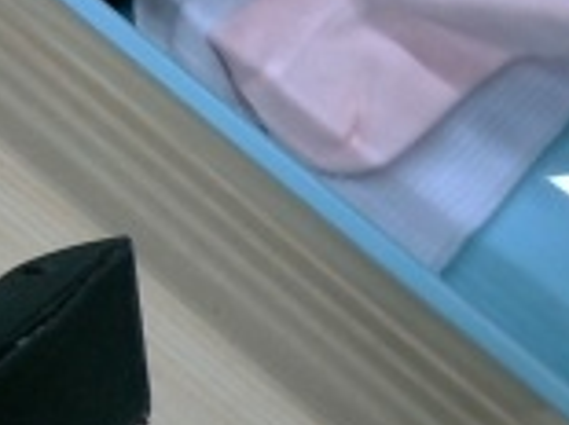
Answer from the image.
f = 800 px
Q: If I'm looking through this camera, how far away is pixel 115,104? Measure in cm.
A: 27.8 centimeters.
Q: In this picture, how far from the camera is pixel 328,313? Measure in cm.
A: 24.8 centimeters.
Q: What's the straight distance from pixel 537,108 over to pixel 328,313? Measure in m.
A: 0.092 meters.
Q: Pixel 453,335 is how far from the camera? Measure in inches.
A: 9.5 inches.
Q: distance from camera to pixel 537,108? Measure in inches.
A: 9.5 inches.
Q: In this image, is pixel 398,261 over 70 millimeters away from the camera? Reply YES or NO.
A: YES.
